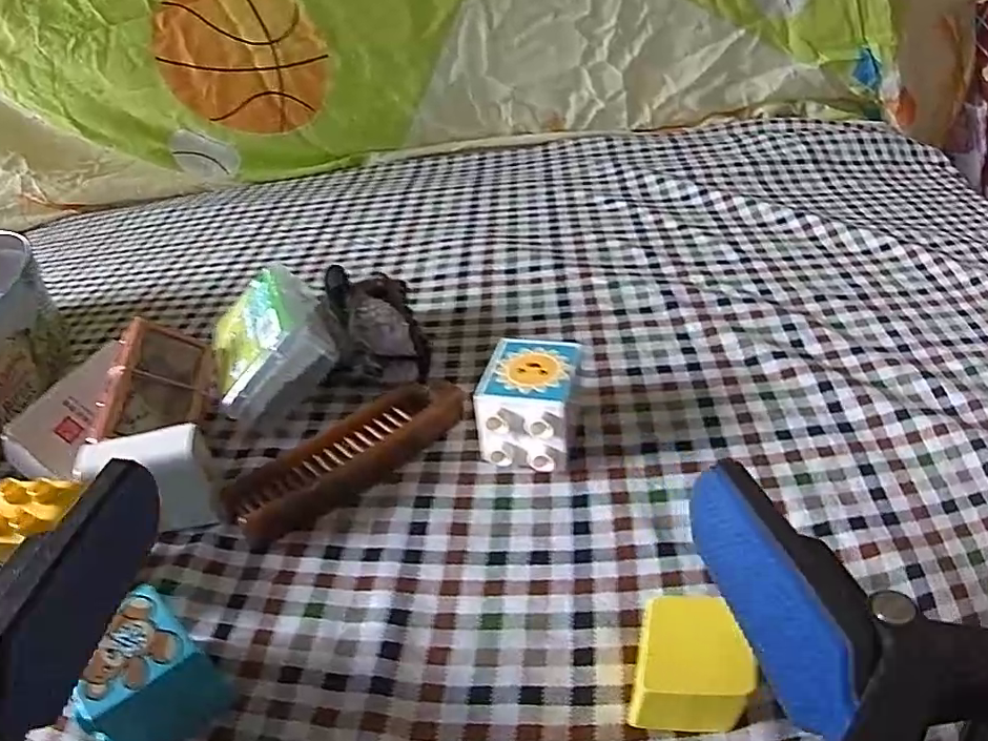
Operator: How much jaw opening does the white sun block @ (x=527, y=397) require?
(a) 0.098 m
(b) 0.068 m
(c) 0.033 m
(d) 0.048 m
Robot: c
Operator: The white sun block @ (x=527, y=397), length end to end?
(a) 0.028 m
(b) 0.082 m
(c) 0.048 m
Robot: c
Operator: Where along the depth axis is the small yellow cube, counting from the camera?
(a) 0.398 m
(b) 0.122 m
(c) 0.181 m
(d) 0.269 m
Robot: b
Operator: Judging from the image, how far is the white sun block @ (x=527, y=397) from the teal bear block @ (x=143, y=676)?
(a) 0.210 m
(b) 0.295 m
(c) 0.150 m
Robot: c
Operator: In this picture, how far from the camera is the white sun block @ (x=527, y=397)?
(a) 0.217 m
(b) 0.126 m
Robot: a
